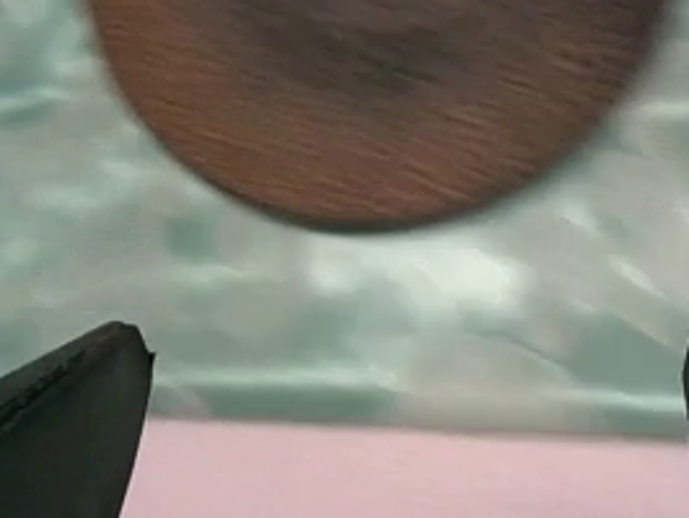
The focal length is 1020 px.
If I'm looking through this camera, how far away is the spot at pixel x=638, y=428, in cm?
Depth: 36.6 centimetres.
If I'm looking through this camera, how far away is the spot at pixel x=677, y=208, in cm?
Depth: 37.0 centimetres.
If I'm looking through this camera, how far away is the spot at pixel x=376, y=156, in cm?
Depth: 39.3 centimetres.
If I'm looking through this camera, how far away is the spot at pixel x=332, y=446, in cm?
Depth: 39.7 centimetres.
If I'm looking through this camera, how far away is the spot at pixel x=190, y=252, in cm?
Depth: 41.6 centimetres.
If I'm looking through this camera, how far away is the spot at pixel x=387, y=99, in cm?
Depth: 39.8 centimetres.
